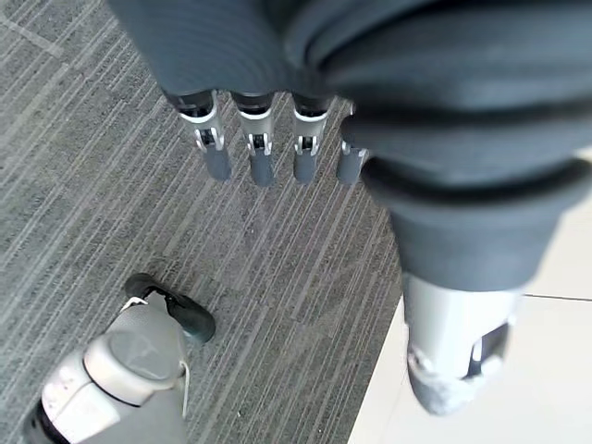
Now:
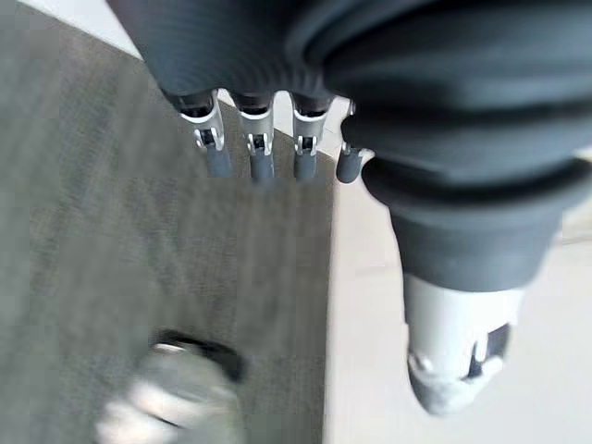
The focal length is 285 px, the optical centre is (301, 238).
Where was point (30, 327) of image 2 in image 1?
[135, 240]
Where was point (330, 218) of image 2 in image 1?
hidden
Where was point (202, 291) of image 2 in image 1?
[279, 256]
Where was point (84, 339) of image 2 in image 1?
[174, 265]
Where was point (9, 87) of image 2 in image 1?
hidden
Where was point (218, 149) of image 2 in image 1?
on the gripper
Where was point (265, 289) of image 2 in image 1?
[335, 272]
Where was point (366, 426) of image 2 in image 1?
out of view
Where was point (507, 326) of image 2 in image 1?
on the gripper
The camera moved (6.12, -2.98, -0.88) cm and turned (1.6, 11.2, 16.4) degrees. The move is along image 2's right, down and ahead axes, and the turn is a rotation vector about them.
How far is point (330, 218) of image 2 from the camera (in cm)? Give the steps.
Same point in image 1: hidden, so can't triangulate
Depth ≈ 87.9 cm
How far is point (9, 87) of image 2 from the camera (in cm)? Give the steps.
Same point in image 1: hidden, so can't triangulate
Depth ≈ 55.1 cm
